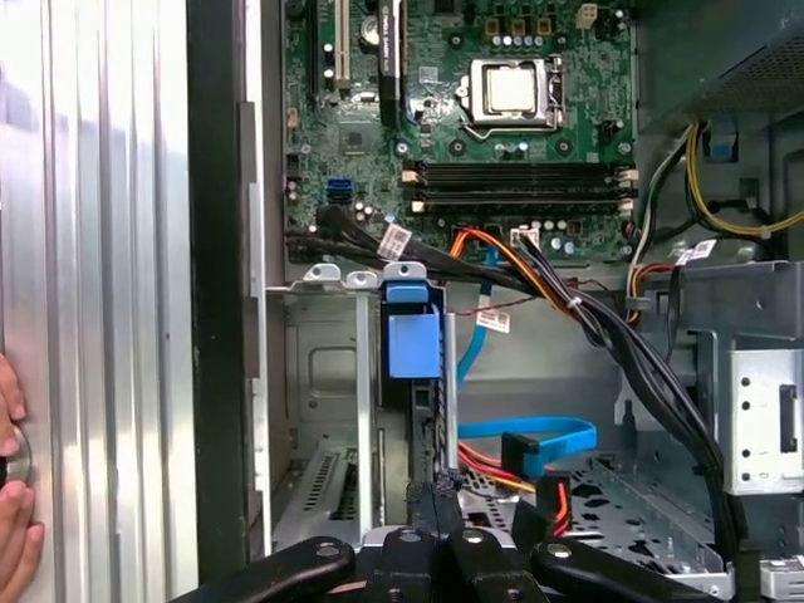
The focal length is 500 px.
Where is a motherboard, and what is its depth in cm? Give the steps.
Location: (445, 116)
Opposite edges: (287, 131), (633, 131)
Span in the image = 633 - 287 = 346 px
Physical span ~ 24.3 cm
Depth = focal length * physical span / span in the image = 500 * 24.3 / 346 = 35.1 cm
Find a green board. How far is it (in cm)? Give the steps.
Location: (339, 138)
Opposite edges: (288, 131), (632, 131)
Span in the image = 632 - 288 = 344 px
Physical span ~ 24.1 cm
Depth = focal length * physical span / span in the image = 500 * 24.1 / 344 = 35.0 cm
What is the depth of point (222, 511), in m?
0.19
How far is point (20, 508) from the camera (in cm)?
34.4
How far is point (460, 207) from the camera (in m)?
0.33
